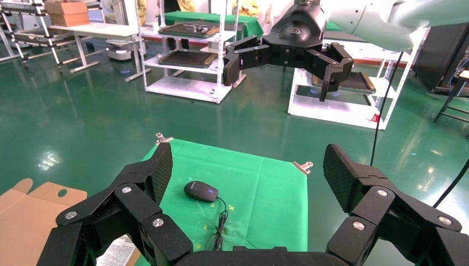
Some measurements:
Seen from the wrist camera, is moving the box near (72,13) toward the mouse a move to the right or to the left?
=> right
Would the mouse turn out narrow enough for fingers spreading to 3 inches? Reply YES or NO.
=> YES
in terms of distance from the camera, is the mouse farther or closer than the box near (72,13)?
=> closer
If the robot picked up the mouse and carried it over to the box near (72,13), would it move up or down in the image?
=> up
